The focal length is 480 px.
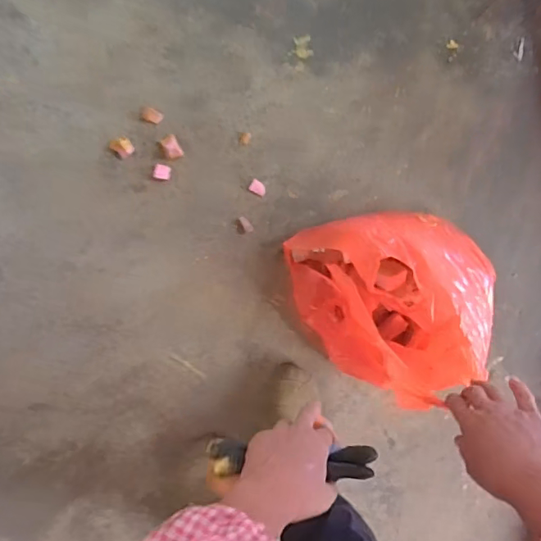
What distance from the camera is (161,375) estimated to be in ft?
2.859

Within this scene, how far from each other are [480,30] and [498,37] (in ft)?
0.117

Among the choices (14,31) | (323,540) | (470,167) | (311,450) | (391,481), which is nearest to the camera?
(311,450)

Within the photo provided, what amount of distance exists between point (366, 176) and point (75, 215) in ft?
1.616

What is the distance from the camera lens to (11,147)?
772 millimetres

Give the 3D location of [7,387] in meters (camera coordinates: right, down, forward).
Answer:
(-0.451, 0.201, 0.833)

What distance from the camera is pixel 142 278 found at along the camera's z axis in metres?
0.839

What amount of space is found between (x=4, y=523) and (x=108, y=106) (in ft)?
2.535

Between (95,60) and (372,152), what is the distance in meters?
0.473

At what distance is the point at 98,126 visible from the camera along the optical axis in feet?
2.576

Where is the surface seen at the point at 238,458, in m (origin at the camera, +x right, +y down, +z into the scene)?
(-0.034, 0.196, 0.505)

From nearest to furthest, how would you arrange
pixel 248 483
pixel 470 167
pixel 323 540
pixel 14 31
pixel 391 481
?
pixel 248 483 → pixel 323 540 → pixel 14 31 → pixel 470 167 → pixel 391 481

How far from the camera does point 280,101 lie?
0.812m

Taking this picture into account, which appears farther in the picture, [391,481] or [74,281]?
[391,481]

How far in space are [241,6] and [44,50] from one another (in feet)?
1.033

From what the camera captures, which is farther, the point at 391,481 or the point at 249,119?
the point at 391,481

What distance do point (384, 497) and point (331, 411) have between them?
0.658ft

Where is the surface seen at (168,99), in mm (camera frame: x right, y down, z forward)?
(-166, -278, 789)

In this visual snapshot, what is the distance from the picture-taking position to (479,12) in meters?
0.799

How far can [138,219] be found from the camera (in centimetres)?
82.1

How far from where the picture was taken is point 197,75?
2.572 feet

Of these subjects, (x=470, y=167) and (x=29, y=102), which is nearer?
(x=29, y=102)

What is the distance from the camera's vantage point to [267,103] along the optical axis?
2.652 feet
